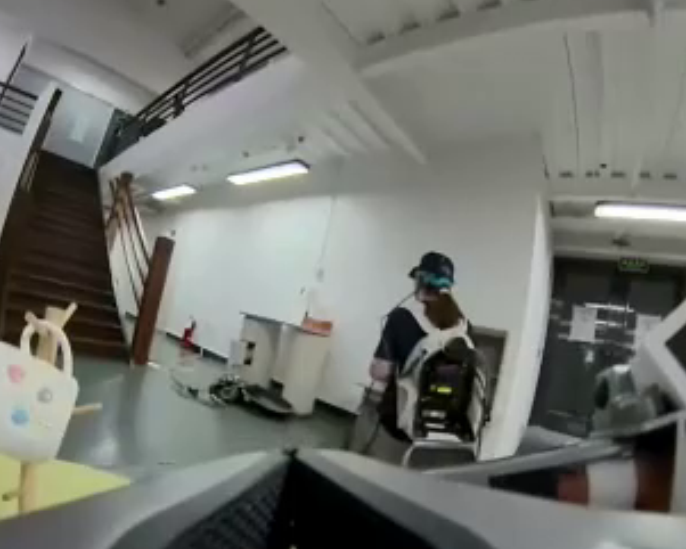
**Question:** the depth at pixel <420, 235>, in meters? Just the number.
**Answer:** 2.912

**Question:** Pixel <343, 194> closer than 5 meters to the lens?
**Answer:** yes

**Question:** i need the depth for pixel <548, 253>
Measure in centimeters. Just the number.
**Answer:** 357.4

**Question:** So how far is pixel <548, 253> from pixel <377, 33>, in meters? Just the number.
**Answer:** 2.876

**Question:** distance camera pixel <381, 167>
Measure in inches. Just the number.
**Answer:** 130.3

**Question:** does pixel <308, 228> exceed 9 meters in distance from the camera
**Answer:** no

